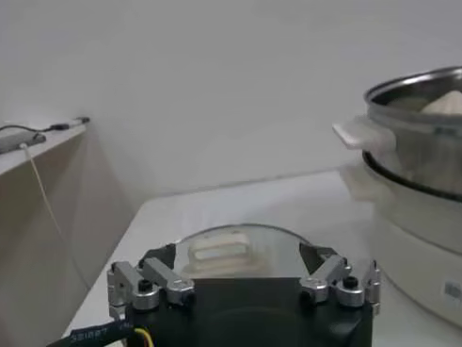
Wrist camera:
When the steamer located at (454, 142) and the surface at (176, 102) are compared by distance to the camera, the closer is the steamer located at (454, 142).
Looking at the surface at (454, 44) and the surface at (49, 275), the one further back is the surface at (49, 275).
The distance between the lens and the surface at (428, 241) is 30.5 centimetres.
